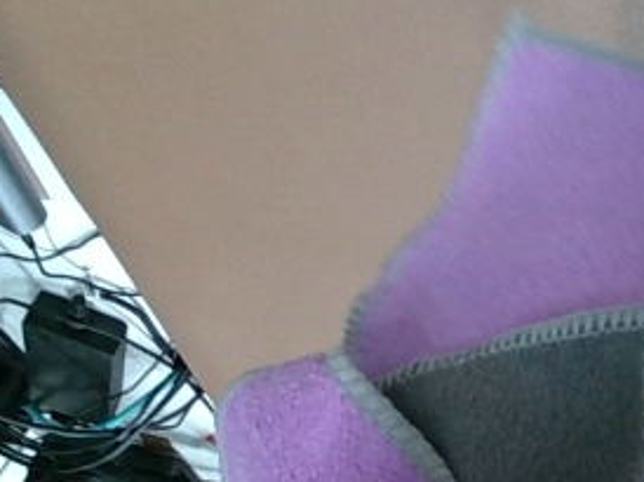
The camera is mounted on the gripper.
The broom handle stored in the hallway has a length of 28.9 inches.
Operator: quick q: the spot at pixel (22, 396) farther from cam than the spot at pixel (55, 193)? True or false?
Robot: true
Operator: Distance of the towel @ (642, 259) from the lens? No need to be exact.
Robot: 7 in
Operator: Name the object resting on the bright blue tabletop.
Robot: The tabletop is tan, not blue; a purple and grey cloth is on it.
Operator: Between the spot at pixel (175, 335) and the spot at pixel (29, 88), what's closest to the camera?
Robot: the spot at pixel (29, 88)
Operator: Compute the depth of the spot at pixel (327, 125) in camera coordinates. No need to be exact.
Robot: 21 in
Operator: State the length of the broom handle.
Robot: The broom handle is 28.9 inches long.
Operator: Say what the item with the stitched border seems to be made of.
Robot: It seems to be made of a soft, fuzzy fabric.
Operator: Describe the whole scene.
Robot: A two-sided cloth with stitched edges lies folded on a plain tan surface. Beyond the edge of that surface, at the left, there is a tangle of cables and some dark boxy objects against a white background.
